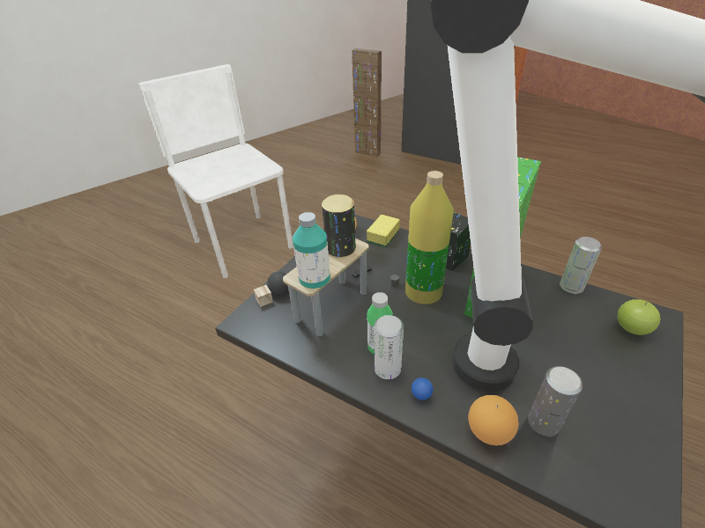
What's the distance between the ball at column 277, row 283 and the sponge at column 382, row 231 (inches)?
about 13.1 inches

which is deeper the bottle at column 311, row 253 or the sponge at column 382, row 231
the sponge

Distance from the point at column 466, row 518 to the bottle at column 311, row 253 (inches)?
about 38.6 inches

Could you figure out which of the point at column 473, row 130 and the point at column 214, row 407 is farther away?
the point at column 214, row 407

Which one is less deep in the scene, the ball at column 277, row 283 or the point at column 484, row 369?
the point at column 484, row 369

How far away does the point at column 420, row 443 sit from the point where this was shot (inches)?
about 55.7 inches

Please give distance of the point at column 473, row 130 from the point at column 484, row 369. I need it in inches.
about 18.4 inches

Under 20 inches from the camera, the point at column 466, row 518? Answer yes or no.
no

